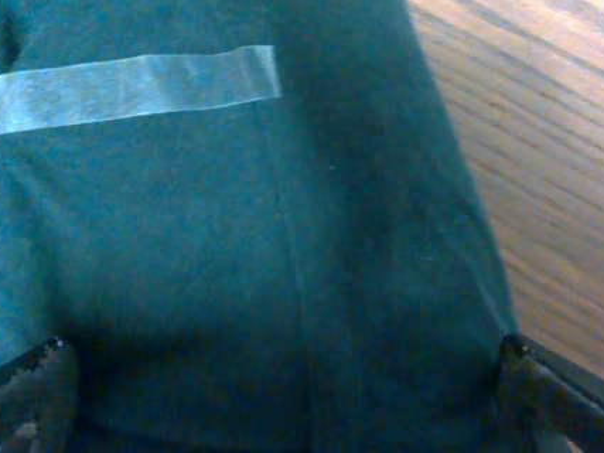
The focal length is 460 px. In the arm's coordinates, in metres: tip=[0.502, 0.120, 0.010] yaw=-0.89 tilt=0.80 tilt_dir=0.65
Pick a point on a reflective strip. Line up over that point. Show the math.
Reflective strip: at (152, 84)
Spot straight below the gripper: (270, 361)
Offset right in the image ≈ -0.031 m
Offset up in the image ≈ 0.068 m
Image right, in the arm's axes = (cos(yaw), sin(yaw)) = (cos(-0.89), sin(-0.89)) = (0.629, -0.777)
Image up, in the arm's axes = (-sin(yaw), cos(yaw)) = (0.777, 0.629)
Move = offset right × image right + offset up × image up = -0.031 × (0.629, -0.777) + 0.068 × (0.777, 0.629) = (0.033, 0.067) m
Target = tip + move = (0.502, 0.120) + (0.033, 0.067) = (0.535, 0.187) m
Length of the move = √(0.033² + 0.067²) = 0.075 m
Lined up already (within 0.02 m)? 0.075 ≥ 0.02, so no
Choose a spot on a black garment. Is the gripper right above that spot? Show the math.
Black garment: at (246, 245)
Spot straight below the gripper: (270, 361)
Offset right in the image ≈ -0.006 m
Offset up in the image ≈ 0.026 m
Image right, in the arm's axes = (cos(yaw), sin(yaw)) = (cos(-0.89), sin(-0.89)) = (0.629, -0.777)
Image up, in the arm's axes = (-sin(yaw), cos(yaw)) = (0.777, 0.629)
Move = offset right × image right + offset up × image up = -0.006 × (0.629, -0.777) + 0.026 × (0.777, 0.629) = (0.016, 0.021) m
Target = tip + move = (0.502, 0.120) + (0.016, 0.021) = (0.518, 0.141) m
Length of the move = √(0.016² + 0.021²) = 0.026 m
Lined up (within 0.02 m)? 0.026 ≥ 0.02, so no
